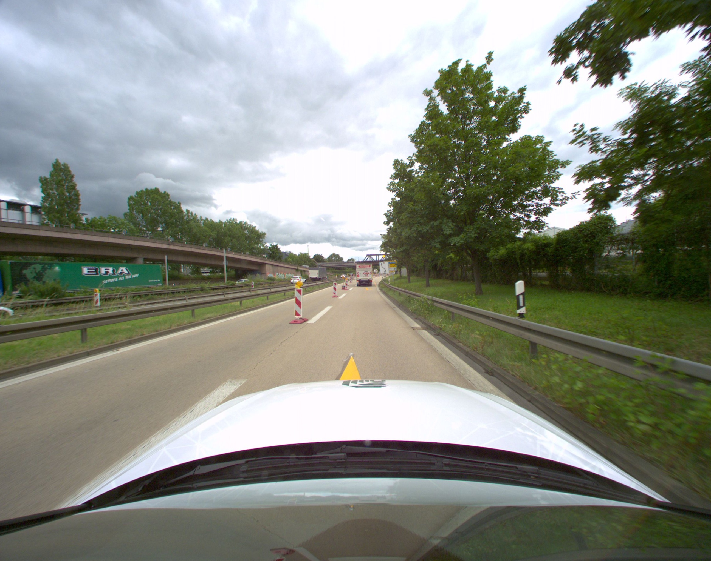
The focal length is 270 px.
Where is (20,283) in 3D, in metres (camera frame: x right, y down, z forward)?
(-27.95, 0.35, 21.84)

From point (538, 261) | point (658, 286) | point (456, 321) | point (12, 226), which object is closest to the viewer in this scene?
point (456, 321)

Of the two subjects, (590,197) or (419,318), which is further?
(419,318)

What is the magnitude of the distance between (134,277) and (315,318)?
3205 centimetres

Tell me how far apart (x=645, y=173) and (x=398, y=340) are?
5373 millimetres

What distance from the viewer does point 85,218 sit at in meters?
48.2

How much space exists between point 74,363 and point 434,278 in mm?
40159

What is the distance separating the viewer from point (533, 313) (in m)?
8.62

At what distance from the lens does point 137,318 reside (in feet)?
25.0

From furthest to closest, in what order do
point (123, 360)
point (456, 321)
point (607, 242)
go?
point (607, 242) > point (456, 321) > point (123, 360)

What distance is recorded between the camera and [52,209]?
43612 mm

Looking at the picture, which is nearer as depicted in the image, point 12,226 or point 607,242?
point 607,242

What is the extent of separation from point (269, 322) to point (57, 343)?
5306mm

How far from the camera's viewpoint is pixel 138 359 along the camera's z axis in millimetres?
5324

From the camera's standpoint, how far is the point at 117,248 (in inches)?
1553

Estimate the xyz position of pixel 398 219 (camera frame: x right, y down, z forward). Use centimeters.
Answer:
(212, -330, 1485)

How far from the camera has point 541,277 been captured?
646 inches

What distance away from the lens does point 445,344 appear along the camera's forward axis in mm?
6217

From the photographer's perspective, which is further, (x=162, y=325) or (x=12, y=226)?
(x=12, y=226)

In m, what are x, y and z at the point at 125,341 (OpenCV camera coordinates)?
(-5.83, 1.54, 6.61)

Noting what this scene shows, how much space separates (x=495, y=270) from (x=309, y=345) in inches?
777

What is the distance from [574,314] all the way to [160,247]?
52.1 metres

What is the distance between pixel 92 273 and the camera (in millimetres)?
26883
